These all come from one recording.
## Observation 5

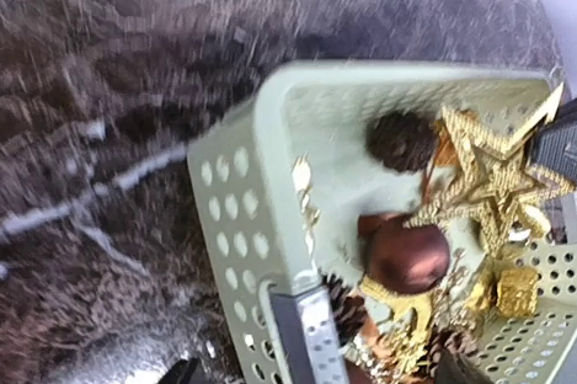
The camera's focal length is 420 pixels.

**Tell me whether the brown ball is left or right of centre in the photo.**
right

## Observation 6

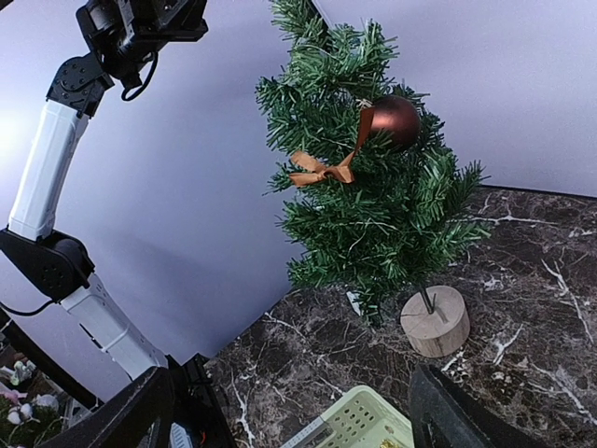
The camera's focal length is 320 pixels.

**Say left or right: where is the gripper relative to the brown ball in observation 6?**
left

